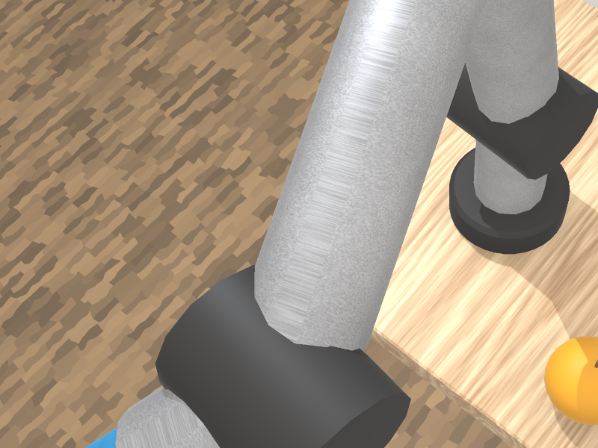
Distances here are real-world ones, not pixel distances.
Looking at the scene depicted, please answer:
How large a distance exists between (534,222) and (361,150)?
1.223 ft

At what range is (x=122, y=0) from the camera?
2114 millimetres

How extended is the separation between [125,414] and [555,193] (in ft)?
1.427

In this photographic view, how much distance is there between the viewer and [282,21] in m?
1.991

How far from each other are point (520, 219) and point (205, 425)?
0.408m

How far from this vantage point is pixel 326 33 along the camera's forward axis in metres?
1.949

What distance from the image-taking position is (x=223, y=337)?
32.9 centimetres

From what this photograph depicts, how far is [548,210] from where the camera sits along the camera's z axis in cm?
66.7

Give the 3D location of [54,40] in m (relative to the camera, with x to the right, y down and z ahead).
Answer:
(-0.618, -0.464, 2.079)

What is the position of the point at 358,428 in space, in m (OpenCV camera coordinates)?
(0.023, 0.079, 0.318)

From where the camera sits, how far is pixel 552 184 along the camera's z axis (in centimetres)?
67.9

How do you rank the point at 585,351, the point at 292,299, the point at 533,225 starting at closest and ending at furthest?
1. the point at 292,299
2. the point at 585,351
3. the point at 533,225

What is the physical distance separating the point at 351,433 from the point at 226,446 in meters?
0.050

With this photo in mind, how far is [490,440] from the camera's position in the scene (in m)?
1.424

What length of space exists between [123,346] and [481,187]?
1.113m

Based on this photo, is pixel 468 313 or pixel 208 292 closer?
pixel 208 292

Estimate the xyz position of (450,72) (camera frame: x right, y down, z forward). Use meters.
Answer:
(0.063, -0.064, 0.344)

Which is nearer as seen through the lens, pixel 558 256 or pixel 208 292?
pixel 208 292

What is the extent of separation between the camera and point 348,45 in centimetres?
34.4

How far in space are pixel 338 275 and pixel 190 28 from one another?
5.885 ft

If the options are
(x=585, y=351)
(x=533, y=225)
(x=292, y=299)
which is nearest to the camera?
(x=292, y=299)

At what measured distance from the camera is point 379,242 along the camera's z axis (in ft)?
1.097

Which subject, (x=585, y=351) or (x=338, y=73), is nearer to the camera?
(x=338, y=73)
